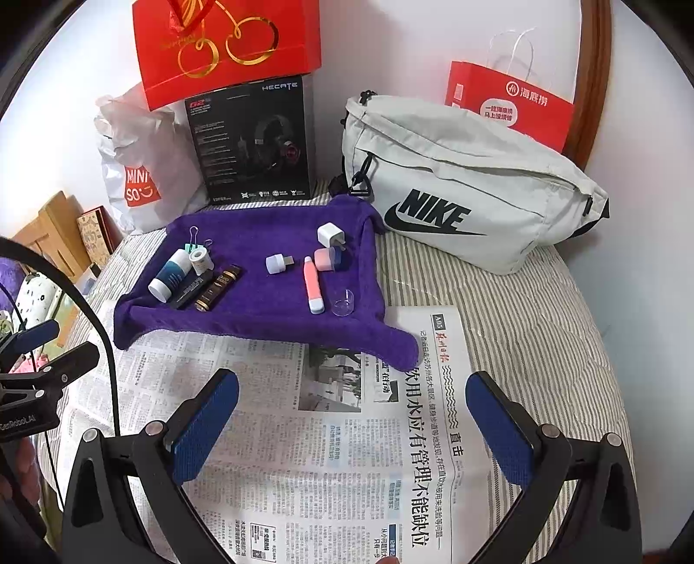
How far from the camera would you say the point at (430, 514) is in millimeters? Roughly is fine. 166 mm
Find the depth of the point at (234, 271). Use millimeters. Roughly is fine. 330 mm
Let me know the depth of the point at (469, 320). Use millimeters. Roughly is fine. 302 mm
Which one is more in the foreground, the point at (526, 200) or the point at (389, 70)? The point at (526, 200)
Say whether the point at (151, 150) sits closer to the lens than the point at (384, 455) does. No
